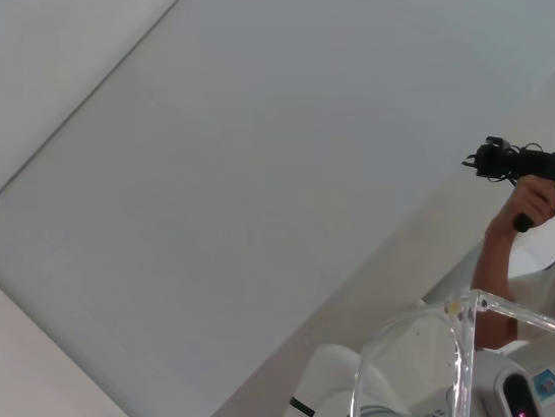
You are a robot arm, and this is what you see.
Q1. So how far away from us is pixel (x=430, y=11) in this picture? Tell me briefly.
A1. 75.4cm or so.

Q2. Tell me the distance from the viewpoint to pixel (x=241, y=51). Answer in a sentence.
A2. It's roughly 76.6cm from the lens.

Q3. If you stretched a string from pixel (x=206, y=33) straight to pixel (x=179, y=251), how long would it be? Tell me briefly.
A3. Close to 27.3cm.

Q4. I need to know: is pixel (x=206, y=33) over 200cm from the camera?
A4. no

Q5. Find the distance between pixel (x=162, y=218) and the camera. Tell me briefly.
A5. 77.4cm or so.

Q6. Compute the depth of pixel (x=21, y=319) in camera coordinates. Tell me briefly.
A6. Maybe 75.4cm.

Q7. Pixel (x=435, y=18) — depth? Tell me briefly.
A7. 75.4cm from the camera.

